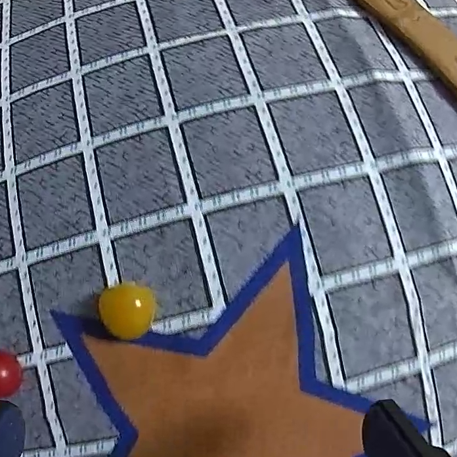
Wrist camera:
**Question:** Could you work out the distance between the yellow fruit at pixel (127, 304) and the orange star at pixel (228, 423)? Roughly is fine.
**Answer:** 7 centimeters

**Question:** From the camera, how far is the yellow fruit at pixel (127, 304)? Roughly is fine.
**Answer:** 16 centimeters

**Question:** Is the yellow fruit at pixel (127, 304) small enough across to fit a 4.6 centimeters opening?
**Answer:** yep

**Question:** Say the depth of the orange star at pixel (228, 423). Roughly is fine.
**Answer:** 17 centimeters

